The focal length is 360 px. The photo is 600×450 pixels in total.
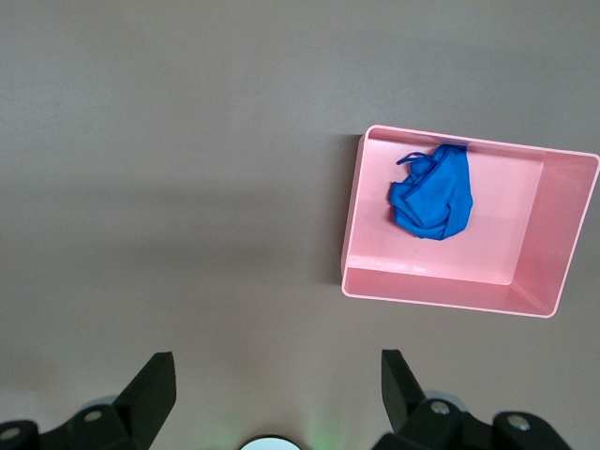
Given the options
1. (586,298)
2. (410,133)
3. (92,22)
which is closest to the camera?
(410,133)

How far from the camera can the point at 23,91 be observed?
21.92 inches

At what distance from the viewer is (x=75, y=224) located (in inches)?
23.88

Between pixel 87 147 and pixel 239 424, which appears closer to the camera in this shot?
pixel 87 147

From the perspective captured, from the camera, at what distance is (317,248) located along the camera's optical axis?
0.617 metres

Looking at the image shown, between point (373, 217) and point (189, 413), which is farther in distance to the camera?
point (189, 413)

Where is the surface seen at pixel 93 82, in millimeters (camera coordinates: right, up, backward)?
(-322, 221, -554)

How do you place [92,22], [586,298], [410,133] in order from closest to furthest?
[410,133] < [92,22] < [586,298]

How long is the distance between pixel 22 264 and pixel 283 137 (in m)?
0.502

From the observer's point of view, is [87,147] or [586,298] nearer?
[87,147]

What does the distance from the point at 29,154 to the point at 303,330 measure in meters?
0.541

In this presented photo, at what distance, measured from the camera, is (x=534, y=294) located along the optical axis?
0.575 meters

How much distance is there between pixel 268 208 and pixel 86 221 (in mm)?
308

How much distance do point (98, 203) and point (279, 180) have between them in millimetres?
304

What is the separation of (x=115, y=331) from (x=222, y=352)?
0.197 metres

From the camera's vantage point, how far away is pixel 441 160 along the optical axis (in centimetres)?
54.9

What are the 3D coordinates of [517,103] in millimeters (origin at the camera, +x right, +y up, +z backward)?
(336, 192, -562)

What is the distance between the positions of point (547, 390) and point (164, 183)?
31.31 inches

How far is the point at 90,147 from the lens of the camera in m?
0.577

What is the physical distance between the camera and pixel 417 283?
0.596m

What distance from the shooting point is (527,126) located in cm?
57.0

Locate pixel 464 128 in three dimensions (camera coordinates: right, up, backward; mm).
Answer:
(257, 155, -571)

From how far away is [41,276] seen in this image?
0.628m
